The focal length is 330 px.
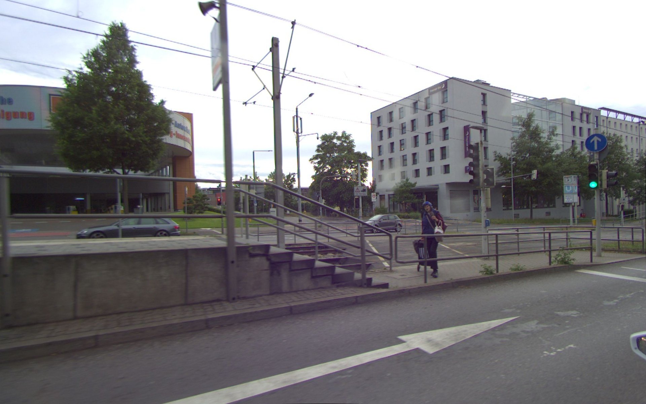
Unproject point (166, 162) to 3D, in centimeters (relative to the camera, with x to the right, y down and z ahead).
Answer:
(-3493, -880, 7276)

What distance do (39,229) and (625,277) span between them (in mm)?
32611

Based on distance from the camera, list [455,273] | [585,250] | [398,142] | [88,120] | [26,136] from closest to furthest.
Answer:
[455,273], [585,250], [88,120], [26,136], [398,142]

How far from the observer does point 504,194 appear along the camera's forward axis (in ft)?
166

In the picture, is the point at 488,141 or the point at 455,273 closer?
the point at 455,273

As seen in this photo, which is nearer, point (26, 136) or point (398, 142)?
point (26, 136)

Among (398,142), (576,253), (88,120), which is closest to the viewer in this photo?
(576,253)

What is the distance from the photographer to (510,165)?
50.7m

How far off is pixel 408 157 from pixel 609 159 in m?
36.7

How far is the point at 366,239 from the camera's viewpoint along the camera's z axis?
16.1 m

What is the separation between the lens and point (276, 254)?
16.8ft

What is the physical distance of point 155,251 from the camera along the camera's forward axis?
4242 millimetres

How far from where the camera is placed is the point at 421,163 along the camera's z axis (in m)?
56.8

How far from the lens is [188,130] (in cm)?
5611

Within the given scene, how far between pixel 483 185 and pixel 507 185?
46230mm

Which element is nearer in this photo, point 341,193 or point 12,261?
point 12,261

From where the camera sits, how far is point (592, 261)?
9.32 metres

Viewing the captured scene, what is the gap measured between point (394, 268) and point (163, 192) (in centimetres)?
7880

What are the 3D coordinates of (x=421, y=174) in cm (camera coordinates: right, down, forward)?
(1643, -494, 5689)

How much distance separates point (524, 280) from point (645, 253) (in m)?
8.06

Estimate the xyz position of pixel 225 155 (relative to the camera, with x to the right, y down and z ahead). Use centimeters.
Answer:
(-141, -66, 466)

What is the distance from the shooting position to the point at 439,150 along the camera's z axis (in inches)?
2112

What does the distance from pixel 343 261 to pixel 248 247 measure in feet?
21.1
